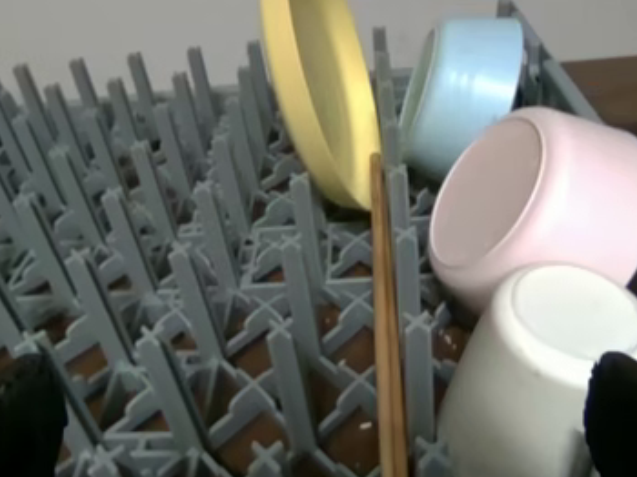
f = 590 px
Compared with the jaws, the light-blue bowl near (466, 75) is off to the right.
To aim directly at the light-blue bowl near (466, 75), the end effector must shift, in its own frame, down.
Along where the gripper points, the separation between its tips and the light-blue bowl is 0.261 m.
